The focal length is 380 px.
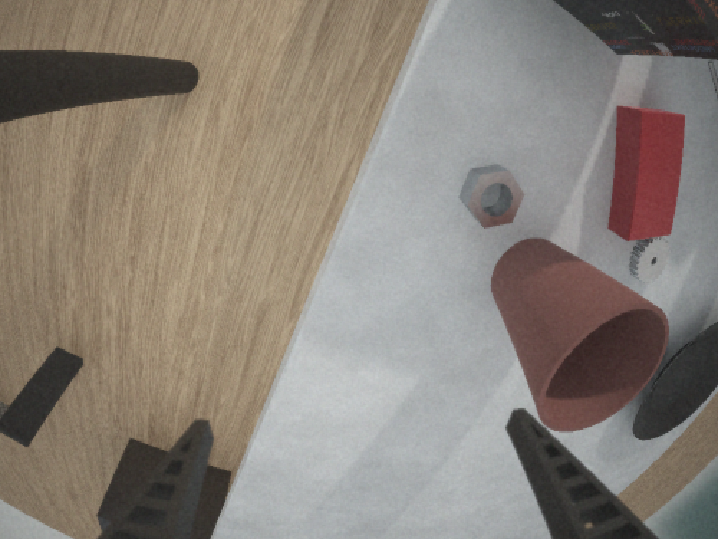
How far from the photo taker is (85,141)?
34.16 inches

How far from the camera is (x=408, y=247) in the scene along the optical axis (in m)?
0.234

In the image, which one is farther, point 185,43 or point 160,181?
point 160,181

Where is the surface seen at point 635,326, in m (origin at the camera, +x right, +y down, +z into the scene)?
(0.160, 0.033, 0.177)

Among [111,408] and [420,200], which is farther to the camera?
[111,408]

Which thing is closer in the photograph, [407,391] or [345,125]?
[407,391]

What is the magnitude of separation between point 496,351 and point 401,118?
0.188 m

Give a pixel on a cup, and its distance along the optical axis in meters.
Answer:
(559, 316), 0.162 meters

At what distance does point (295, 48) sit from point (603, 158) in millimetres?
844

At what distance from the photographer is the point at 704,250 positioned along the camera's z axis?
25.6 centimetres

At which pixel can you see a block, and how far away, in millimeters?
(645, 171), 192 millimeters

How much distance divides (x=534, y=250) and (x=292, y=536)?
468 mm

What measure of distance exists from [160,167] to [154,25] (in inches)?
16.11

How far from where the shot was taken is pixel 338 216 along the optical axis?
3.428 ft

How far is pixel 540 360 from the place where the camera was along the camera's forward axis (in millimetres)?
162

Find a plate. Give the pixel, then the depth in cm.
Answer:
(687, 380), 33.6 cm

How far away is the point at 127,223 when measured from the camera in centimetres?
99.9

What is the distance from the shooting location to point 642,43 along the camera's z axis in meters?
0.146

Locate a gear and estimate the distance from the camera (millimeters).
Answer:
[649,259], 241 millimeters

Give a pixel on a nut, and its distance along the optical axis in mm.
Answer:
(503, 203), 216 mm

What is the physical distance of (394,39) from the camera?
835 millimetres

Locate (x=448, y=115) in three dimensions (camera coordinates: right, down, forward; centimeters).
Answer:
(5.2, -8.6, 19.9)
